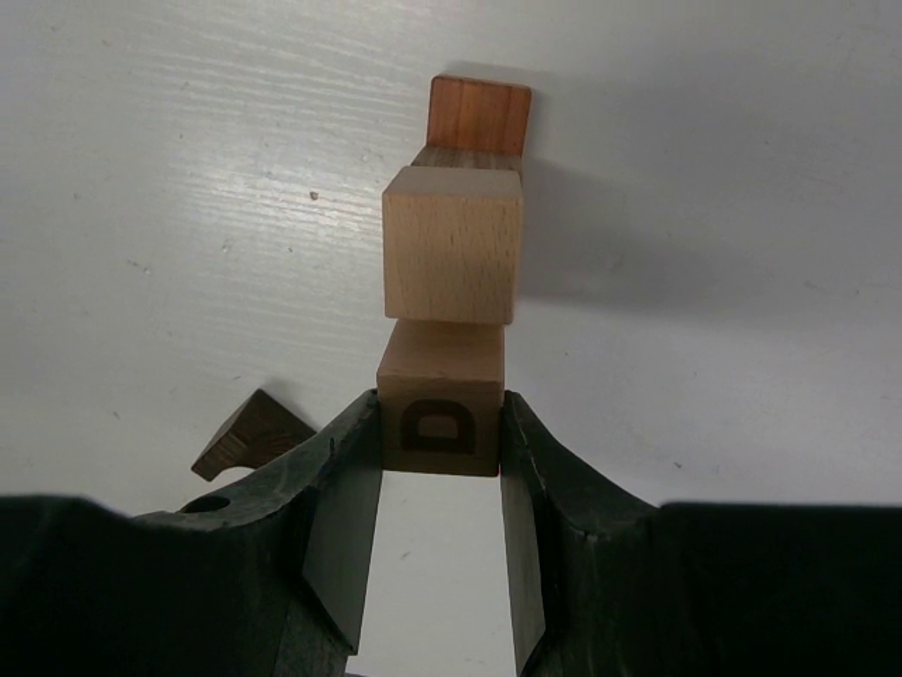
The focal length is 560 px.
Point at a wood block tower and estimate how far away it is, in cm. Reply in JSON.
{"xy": [453, 208], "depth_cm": 11.7}
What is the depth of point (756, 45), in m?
0.16
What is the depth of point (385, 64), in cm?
17.3
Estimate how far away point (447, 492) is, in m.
0.25
